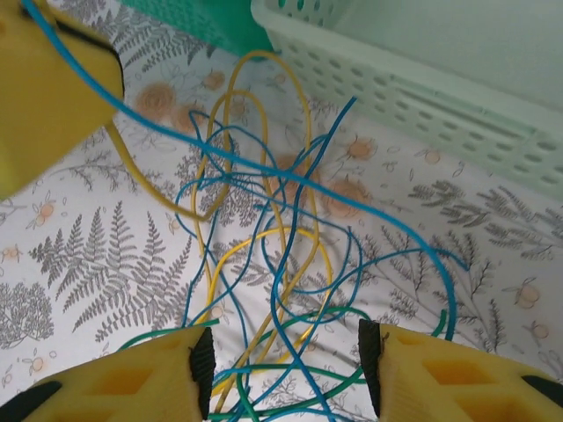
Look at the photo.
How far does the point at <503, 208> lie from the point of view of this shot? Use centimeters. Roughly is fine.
21 cm.
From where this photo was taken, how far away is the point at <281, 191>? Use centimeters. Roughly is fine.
25 cm.
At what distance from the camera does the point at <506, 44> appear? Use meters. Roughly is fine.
0.24 m.
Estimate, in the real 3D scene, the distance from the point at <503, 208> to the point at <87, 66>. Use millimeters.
226 mm.
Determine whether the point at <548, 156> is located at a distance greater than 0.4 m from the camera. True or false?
False.
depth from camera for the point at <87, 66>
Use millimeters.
80 mm.
